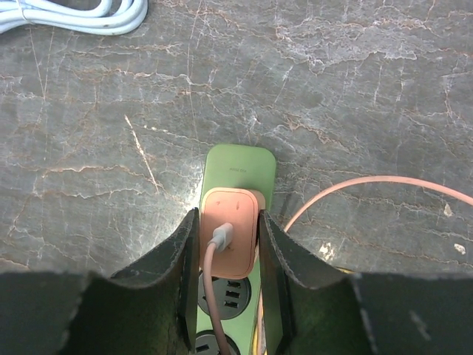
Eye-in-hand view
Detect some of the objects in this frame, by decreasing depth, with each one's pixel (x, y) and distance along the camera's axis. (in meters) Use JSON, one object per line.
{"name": "light blue cable", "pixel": [130, 14], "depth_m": 0.213}
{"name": "green power strip", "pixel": [228, 166], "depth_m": 0.183}
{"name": "pink cable", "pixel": [219, 332], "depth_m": 0.113}

